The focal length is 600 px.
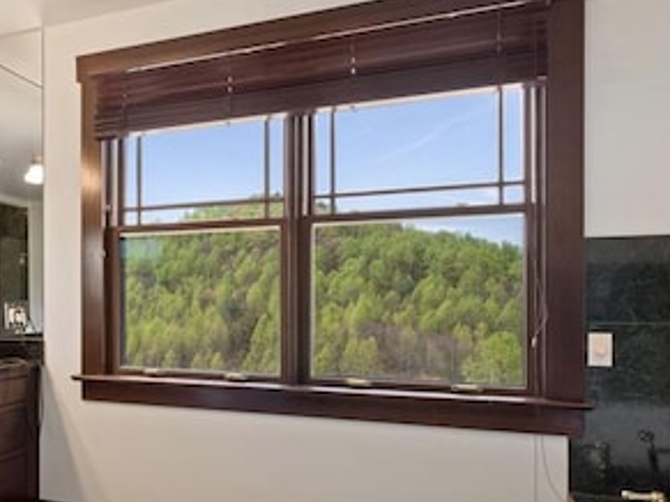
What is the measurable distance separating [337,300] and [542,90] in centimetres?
112

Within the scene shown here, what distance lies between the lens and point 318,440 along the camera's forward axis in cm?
261

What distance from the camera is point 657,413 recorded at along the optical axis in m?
2.42

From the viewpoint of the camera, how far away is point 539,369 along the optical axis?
2.51 meters

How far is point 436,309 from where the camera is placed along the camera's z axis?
2648 mm

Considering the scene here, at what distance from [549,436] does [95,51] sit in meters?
2.62

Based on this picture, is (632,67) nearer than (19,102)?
Yes

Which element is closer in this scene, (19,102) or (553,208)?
(553,208)

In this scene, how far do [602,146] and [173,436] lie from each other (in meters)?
2.10

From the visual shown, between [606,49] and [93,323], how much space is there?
95.7 inches

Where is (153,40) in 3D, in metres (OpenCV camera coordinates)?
(-0.89, -1.02, 2.82)

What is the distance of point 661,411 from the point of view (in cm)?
242

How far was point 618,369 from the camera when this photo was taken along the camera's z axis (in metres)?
2.45

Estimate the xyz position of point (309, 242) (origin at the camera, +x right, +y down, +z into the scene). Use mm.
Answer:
(-138, -34, 2752)

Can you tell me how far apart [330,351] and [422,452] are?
54cm

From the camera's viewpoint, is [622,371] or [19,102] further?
[19,102]

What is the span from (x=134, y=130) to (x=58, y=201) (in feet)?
1.85

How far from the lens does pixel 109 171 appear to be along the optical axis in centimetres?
292

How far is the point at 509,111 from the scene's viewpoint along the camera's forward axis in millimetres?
2636

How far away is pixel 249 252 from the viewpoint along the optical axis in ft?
9.25

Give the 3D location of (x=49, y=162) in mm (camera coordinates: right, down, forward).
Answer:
(-1498, -470, 2933)
